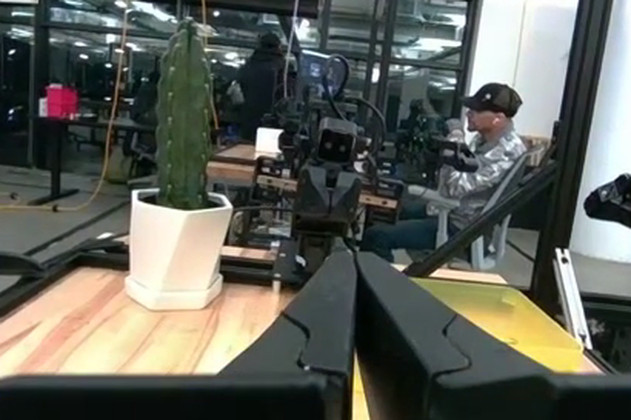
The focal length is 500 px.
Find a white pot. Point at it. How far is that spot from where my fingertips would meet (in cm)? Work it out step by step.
Where the fingertips would meet: at (358, 276), depth ~ 11.0 cm
White pot: at (174, 282), depth ~ 64.6 cm
Forward = object depth - fingertip depth = 64.6 - 11.0 = 53.6 cm
Right of the fingertips ~ -18.9 cm
Down from the fingertips ~ 10.1 cm
Distance = sqrt(forward**2 + right**2 + down**2) = sqrt(53.6**2 + (-18.9)**2 + 10.1**2) = 57.7 cm
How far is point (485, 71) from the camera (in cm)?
434.6
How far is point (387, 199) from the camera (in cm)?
63.5
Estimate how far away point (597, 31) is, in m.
0.706
